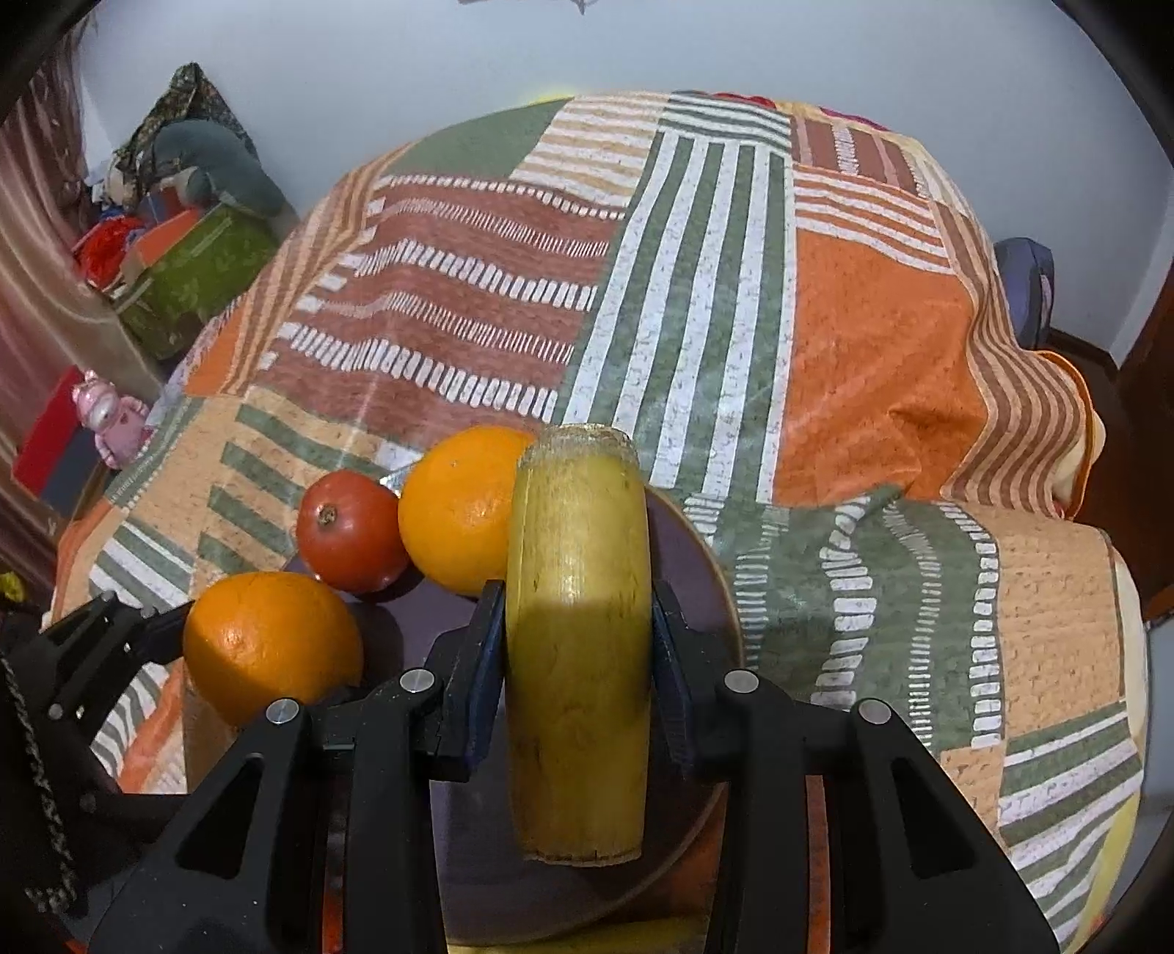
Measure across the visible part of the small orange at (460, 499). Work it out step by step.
True size: about 5.6 cm
Edge pixels: (442, 584), (476, 426)
Apparent size = sqrt((476 - 442)^2 + (584 - 426)^2) = 162 px
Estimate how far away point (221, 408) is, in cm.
26.5
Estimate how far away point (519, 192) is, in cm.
24.8
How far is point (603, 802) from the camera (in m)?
0.085
